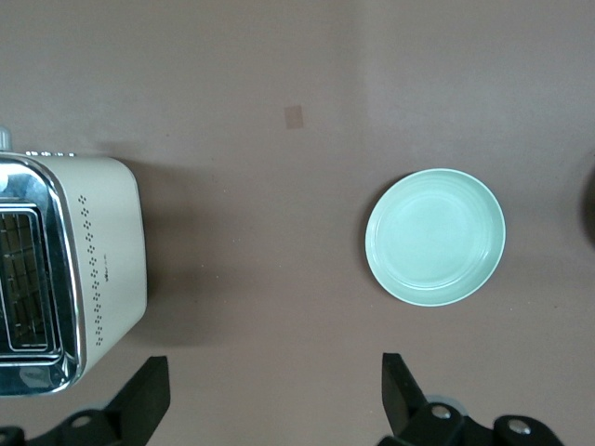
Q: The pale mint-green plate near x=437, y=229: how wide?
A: Approximately 0.198 m.
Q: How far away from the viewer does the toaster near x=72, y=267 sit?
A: 0.350 m.
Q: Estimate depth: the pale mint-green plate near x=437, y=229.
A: Roughly 0.520 m from the viewpoint.
